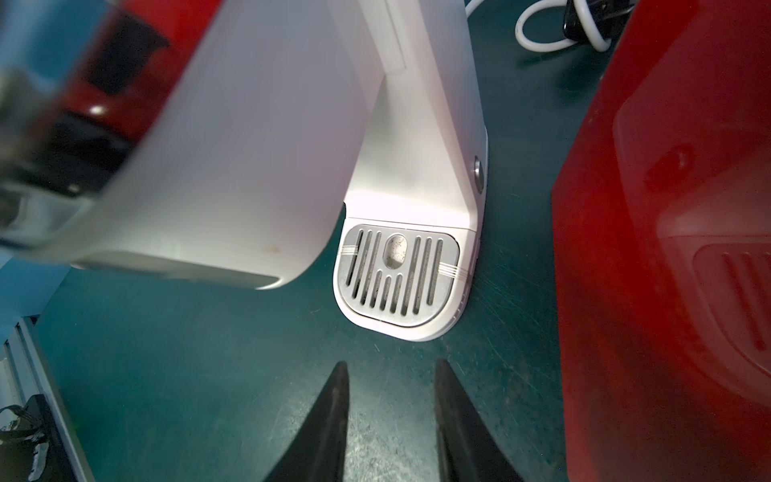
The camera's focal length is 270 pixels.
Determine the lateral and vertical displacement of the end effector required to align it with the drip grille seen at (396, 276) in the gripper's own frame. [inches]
0.3 in to the right, 1.5 in down
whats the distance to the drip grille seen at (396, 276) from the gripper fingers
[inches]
about 4.8 in
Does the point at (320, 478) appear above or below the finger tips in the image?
below
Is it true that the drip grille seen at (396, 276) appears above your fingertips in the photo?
yes
